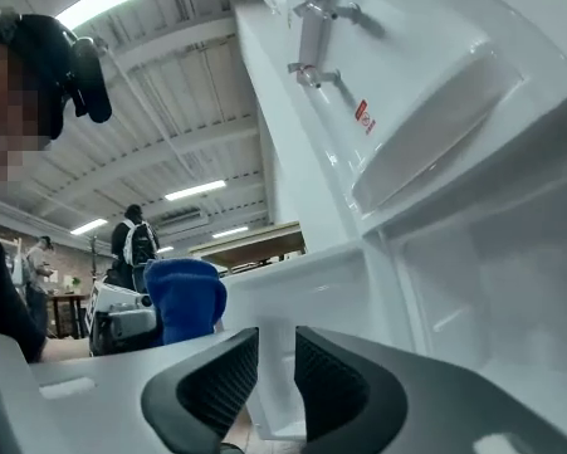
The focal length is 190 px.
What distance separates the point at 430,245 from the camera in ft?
0.703

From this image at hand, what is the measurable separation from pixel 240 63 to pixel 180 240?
3.899 metres

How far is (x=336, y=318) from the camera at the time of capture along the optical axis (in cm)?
31.0

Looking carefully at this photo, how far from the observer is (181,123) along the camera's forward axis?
249.2cm

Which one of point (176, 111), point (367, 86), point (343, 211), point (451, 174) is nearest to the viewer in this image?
point (451, 174)

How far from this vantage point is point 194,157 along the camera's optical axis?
311.0cm

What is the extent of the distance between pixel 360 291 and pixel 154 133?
3.353 meters

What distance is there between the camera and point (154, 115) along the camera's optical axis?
2.106 m

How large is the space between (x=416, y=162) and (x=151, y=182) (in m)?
4.120

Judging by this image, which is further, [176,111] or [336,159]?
[176,111]

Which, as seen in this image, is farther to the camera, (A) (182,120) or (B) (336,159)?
(A) (182,120)

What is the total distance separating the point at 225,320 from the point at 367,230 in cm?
29.6

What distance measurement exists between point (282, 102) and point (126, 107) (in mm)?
2573

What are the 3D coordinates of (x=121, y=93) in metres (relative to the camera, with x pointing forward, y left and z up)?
(1.638, 1.973, 1.679)

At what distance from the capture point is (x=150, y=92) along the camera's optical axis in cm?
184.3

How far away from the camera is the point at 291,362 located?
12.36 inches

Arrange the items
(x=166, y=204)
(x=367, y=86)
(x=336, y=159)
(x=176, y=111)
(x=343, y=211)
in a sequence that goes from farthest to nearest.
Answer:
(x=166, y=204) > (x=176, y=111) > (x=343, y=211) > (x=336, y=159) > (x=367, y=86)

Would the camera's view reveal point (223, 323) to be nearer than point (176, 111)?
Yes

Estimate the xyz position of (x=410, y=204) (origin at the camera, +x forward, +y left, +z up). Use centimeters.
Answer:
(17.9, -13.2, 2.4)

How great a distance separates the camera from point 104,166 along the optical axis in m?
2.450

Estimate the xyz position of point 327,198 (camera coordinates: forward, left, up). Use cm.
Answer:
(52.9, -12.4, 8.2)

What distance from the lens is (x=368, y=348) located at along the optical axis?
6.9cm

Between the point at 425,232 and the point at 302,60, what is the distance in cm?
36.8
